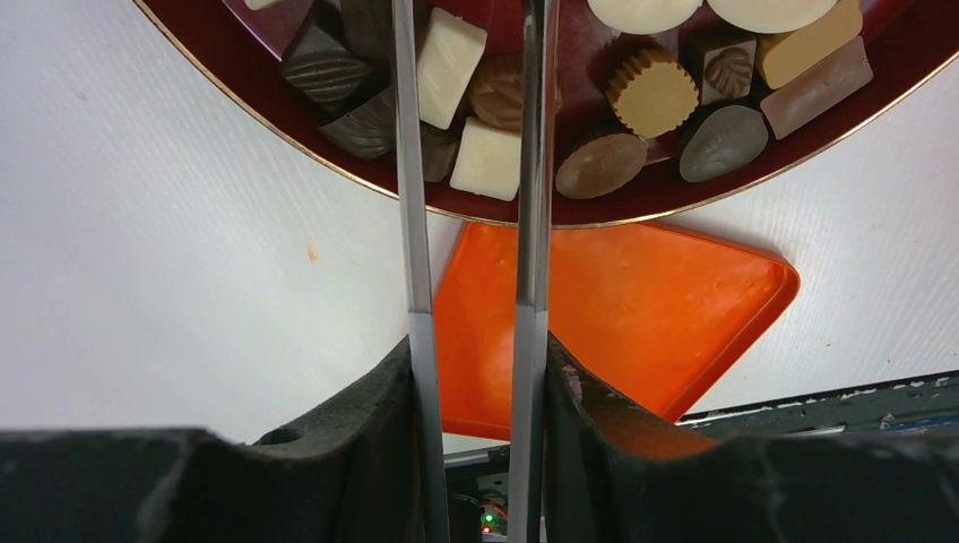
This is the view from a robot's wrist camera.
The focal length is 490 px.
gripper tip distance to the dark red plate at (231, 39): 12.6 cm
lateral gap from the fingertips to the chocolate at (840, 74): 13.0 cm to the right
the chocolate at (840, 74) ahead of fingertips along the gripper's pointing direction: 8.4 cm
